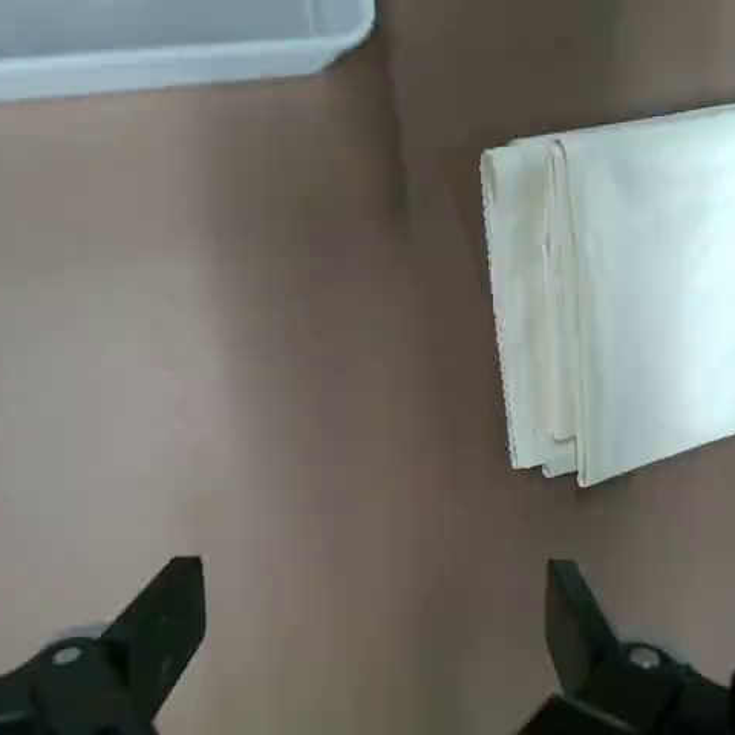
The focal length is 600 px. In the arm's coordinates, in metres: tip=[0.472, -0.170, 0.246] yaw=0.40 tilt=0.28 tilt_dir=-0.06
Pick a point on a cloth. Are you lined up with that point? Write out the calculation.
Cloth: pixel (694, 264)
Where the gripper would land: (307, 361)
Error right in the image ~ 0.271 m
Error up in the image ~ 0.059 m
Image right, in the arm's axes = (cos(yaw), sin(yaw)) = (cos(0.40), sin(0.40)) = (0.921, 0.389)
Image up, in the arm's axes = (-sin(yaw), cos(yaw)) = (-0.389, 0.921)
Move = error right * image right + error up * image up = 0.271 * (0.921, 0.389) + 0.059 * (-0.389, 0.921) = (0.227, 0.160) m
Target = tip + move = (0.472, -0.170) + (0.227, 0.160) = (0.699, -0.010) m
Distance to move = sqrt(0.227**2 + 0.160**2) = 0.278 m
Lined up (within 0.02 m)? 0.278 >= 0.02, so no
